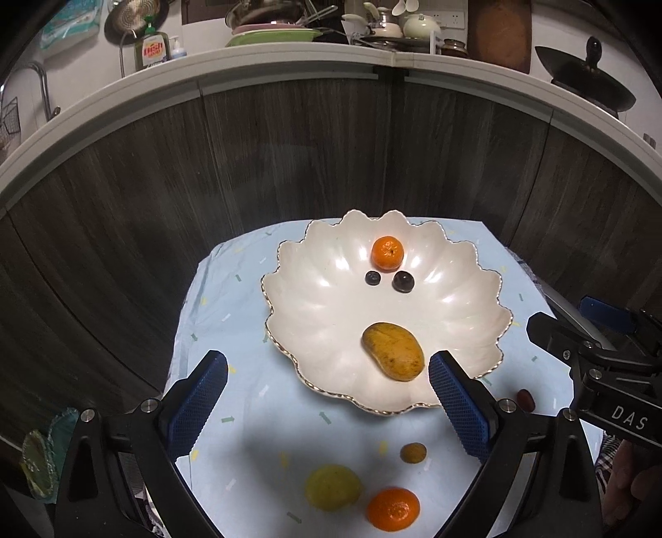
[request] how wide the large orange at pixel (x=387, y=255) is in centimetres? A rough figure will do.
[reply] 5
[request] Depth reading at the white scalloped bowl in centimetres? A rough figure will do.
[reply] 32
